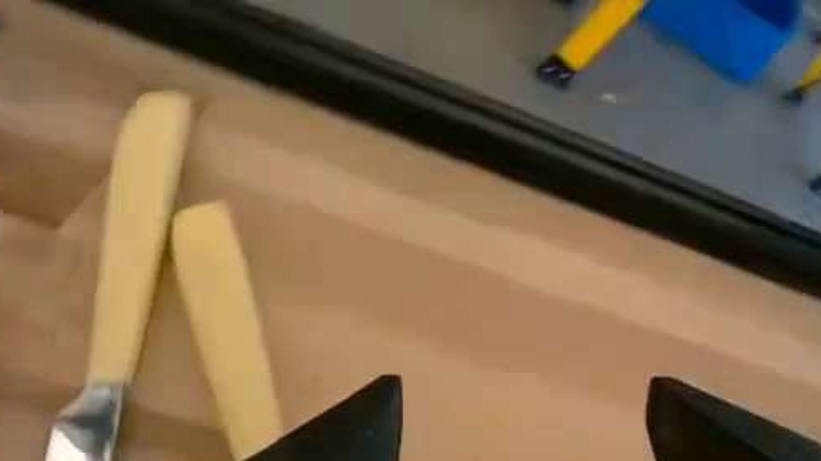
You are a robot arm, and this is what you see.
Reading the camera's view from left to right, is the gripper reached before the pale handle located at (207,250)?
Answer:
No.
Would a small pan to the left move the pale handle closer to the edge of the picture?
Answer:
No.
